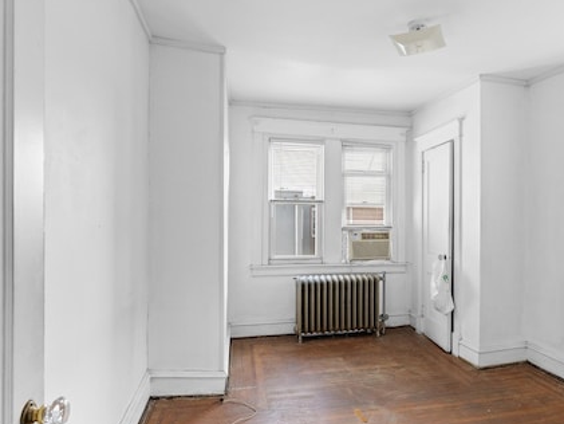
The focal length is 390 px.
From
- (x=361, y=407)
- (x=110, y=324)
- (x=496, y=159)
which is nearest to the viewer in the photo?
(x=110, y=324)

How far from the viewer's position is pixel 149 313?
2981mm

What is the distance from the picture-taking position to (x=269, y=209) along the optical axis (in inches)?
177

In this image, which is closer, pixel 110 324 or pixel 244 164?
pixel 110 324

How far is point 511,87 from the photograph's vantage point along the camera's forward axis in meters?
3.36

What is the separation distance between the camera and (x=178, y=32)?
9.34 feet

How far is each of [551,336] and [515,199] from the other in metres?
1.25

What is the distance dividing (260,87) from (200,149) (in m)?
1.25

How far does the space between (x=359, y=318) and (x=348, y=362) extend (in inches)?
30.9

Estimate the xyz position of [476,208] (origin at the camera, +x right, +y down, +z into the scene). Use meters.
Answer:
(1.80, -0.03, 3.38)

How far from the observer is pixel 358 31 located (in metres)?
2.65

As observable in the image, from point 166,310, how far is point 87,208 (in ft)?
4.52

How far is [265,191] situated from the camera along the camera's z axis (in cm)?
446

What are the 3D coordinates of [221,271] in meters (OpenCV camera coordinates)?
(-0.44, 0.45, 3.02)

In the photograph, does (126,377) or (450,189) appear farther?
(450,189)

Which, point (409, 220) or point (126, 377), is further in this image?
point (409, 220)

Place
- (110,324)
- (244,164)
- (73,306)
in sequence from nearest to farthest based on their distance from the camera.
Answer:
1. (73,306)
2. (110,324)
3. (244,164)

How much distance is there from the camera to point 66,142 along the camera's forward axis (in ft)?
5.29

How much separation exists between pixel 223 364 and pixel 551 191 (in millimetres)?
3094

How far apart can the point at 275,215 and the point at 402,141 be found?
1.80 metres

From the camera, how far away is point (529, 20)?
2.35 metres

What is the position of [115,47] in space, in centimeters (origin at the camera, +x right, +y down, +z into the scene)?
(-86, -86, 217)

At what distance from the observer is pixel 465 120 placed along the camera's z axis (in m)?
3.56
